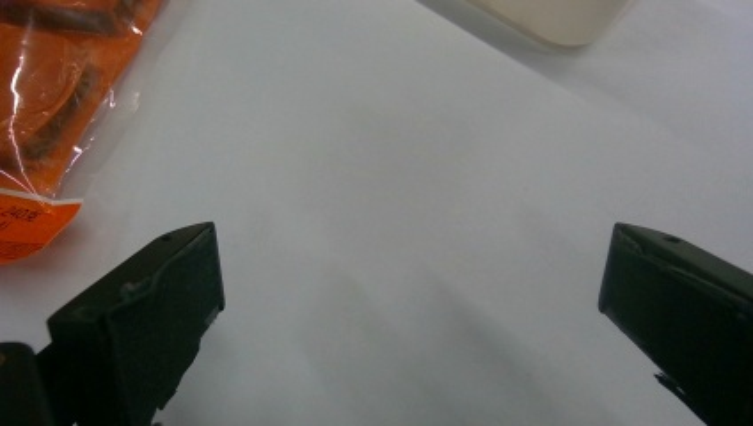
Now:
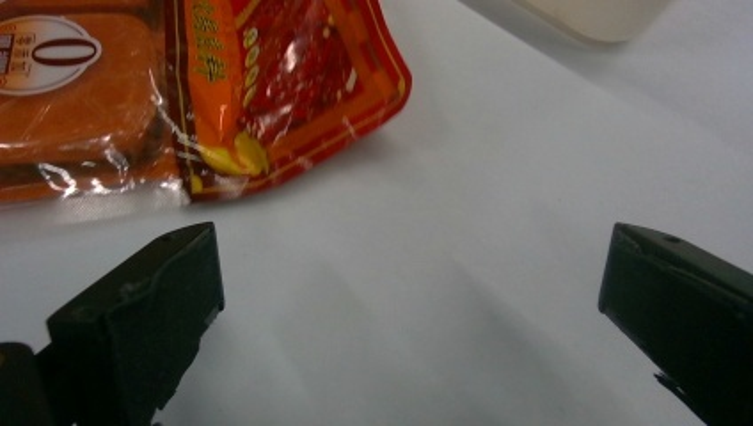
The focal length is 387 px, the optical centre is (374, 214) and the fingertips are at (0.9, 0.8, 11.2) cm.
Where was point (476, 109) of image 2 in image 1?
[445, 107]
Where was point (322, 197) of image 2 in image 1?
[303, 190]
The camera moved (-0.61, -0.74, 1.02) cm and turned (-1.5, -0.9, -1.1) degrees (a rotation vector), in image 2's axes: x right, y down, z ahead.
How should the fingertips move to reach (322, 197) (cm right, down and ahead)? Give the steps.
Same point in image 1: (303, 190)
Lens distortion: small
Without the rotation = (303, 190) rotated by (1.5, 0.9, 1.1) degrees = (310, 179)
Parallax in y = 179 − 197 = -18 px
Pixels from centre = 179 − 214 = -35 px
Depth = (focal length × move down − pixels from centre × move ahead) ÷ parallax = (387 × (-0.74) − (-35) × 1.02) ÷ (-18) = (-286.38 − (-35.7)) ÷ (-18) = -250.68 ÷ (-18) = 13.9 cm
Right of the camera = (x − centre x) × depth ÷ focal length = (322 − 374) × 13.9 ÷ 387 = -1.9 cm
Down from the camera = (y − centre y) × depth ÷ focal length = (197 − 214) × 13.9 ÷ 387 = -0.6 cm
Offset = (right, down, depth) − fingertips = (-1.9, -0.6, 13.9) − (0.9, 0.8, 11.2) = (-2.8, -1.4, 2.7) cm
If I closed now, would that point be between the fingertips? no
